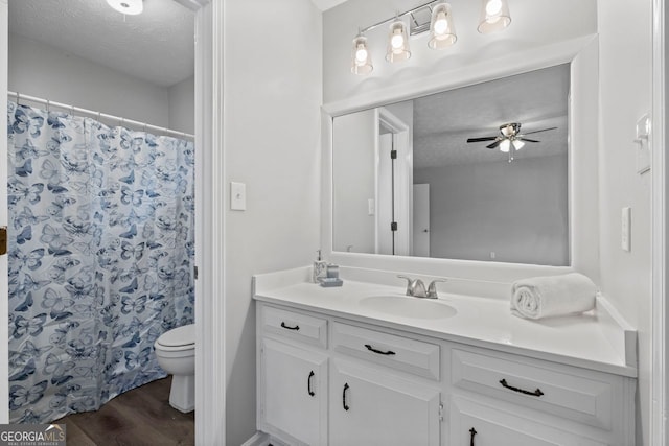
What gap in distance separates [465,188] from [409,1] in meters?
1.06

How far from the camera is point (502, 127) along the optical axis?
1498mm

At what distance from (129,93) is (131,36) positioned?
717mm

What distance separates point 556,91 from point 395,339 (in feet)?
4.09

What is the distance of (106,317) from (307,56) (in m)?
2.15

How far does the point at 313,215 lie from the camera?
1986mm

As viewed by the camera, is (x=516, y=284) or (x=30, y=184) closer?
(x=516, y=284)

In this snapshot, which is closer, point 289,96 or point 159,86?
point 289,96

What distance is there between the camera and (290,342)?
145cm

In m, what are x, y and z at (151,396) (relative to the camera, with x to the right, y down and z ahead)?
(-1.22, 1.15, 2.15)

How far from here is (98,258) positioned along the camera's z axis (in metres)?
2.13

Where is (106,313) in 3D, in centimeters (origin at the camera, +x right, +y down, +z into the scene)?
(-154, 61, 217)

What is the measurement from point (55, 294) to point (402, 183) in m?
2.16

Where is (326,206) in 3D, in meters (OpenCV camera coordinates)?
(-0.05, -0.10, 2.02)

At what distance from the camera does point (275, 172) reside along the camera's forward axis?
1.72m

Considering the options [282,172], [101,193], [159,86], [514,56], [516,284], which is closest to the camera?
[516,284]

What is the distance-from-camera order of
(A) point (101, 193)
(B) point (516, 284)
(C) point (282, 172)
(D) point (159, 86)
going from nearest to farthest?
1. (B) point (516, 284)
2. (C) point (282, 172)
3. (A) point (101, 193)
4. (D) point (159, 86)

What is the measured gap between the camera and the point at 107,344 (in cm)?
217

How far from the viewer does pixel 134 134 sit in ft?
7.52

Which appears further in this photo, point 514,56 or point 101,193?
point 101,193

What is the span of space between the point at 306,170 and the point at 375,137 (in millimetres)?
452

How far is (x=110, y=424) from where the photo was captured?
6.00ft

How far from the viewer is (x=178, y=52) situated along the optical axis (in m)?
2.57
